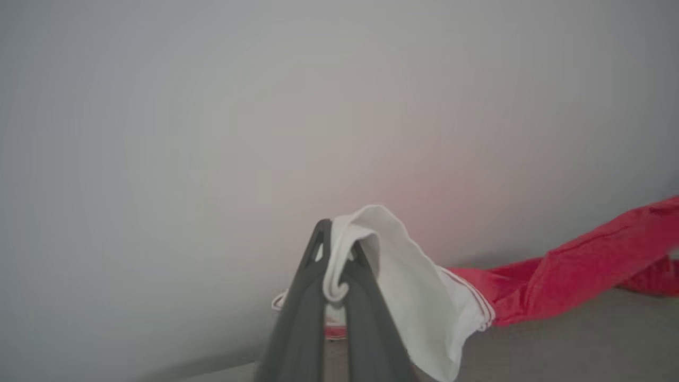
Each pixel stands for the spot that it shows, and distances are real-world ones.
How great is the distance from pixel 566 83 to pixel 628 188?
267 millimetres

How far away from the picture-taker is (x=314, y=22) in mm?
197

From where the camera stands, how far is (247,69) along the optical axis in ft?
0.705

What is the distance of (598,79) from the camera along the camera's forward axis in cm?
26.0

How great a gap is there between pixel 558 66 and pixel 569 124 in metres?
0.082

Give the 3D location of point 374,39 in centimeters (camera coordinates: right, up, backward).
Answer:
(2.9, 13.5, -21.1)

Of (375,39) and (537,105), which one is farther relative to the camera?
(537,105)

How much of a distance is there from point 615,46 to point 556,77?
0.066 m

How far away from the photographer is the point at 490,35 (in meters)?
0.221

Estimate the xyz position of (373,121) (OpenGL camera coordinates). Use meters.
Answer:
(0.033, 0.081, -0.255)

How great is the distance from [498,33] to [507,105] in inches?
2.92

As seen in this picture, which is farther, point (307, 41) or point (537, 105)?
point (537, 105)

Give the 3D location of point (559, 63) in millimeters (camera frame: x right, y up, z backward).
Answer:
(216, 138, -244)

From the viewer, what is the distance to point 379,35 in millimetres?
209

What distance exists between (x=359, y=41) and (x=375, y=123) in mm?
74

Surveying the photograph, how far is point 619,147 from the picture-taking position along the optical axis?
12.74 inches

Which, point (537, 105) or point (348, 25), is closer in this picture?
point (348, 25)

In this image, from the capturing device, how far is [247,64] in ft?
0.692

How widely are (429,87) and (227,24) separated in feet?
0.595

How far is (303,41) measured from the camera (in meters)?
0.204

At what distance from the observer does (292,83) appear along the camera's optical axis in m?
0.221
